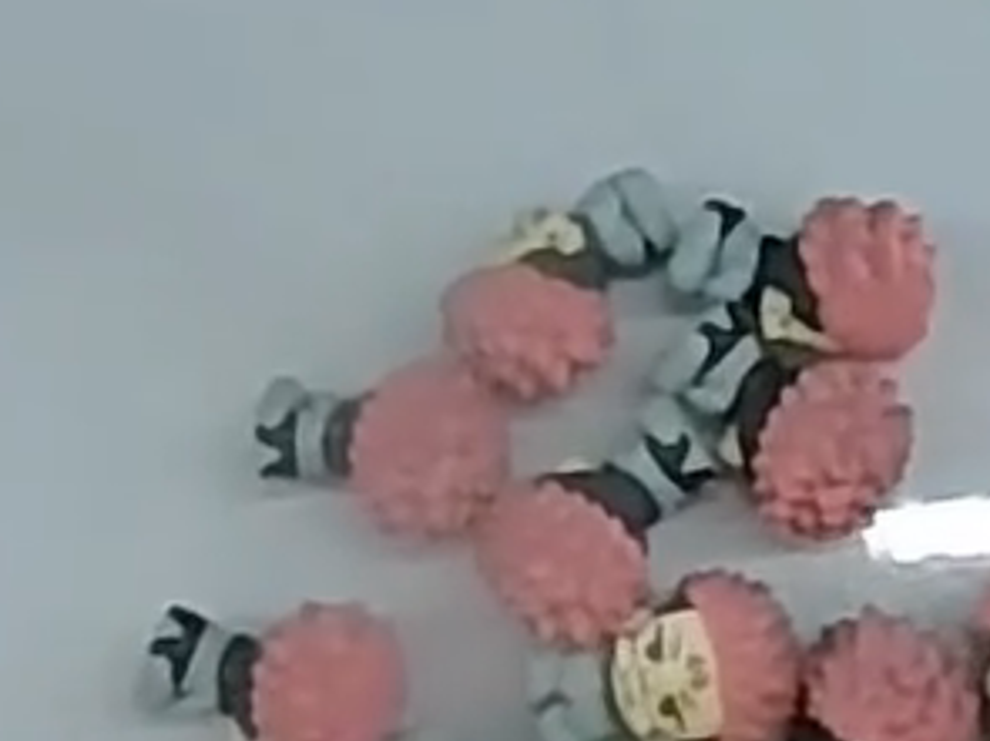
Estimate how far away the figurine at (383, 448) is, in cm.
25.2
